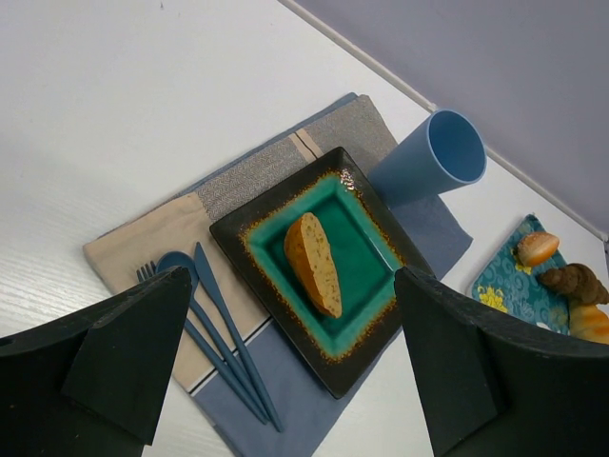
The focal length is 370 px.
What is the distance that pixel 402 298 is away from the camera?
145 mm

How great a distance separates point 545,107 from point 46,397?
2.327 feet

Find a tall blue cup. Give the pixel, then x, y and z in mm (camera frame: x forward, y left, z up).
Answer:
(428, 162), at (379, -124, 73)

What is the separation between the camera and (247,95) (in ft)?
1.428

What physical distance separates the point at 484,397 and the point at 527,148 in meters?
0.707

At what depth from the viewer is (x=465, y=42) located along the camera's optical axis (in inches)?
21.04

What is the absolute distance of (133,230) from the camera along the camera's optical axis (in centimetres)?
31.9

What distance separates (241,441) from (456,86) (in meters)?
0.585

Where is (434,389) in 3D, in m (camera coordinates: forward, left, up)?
(0.110, -0.038, -0.046)

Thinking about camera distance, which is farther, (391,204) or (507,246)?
(507,246)

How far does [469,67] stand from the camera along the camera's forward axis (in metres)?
0.566

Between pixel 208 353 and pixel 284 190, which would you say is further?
pixel 284 190

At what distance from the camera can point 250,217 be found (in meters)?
0.366

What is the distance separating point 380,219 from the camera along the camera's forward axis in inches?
17.74

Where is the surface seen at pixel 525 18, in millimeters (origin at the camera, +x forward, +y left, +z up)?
(484, -288, 283)

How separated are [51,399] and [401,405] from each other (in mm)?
402

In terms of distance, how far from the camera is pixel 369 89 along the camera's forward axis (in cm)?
55.3
